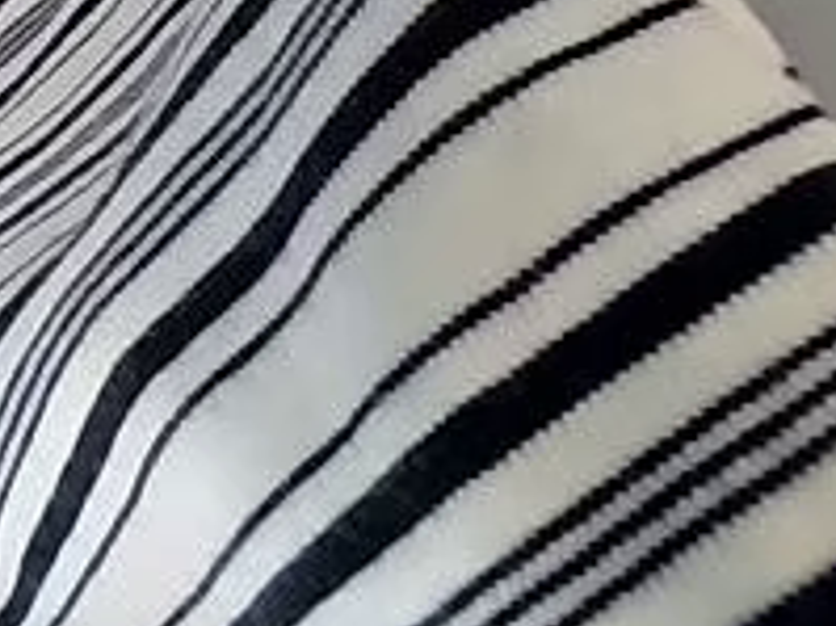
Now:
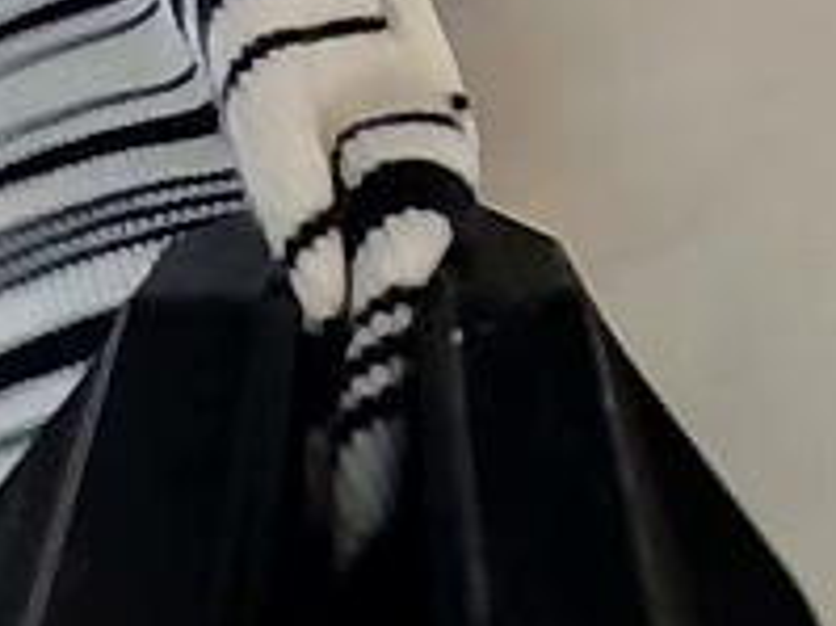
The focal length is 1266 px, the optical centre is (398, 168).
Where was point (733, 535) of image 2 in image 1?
on the gripper
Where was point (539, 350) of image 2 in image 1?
on the gripper
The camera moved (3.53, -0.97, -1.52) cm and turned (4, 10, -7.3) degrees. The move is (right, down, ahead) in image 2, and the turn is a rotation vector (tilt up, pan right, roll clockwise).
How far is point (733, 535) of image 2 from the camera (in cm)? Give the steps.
In image 1: it moves with the camera, so can't triangulate
Depth by eye ≈ 6.1 cm
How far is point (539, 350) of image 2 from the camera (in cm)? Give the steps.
In image 1: it moves with the camera, so can't triangulate
Depth by eye ≈ 6.7 cm
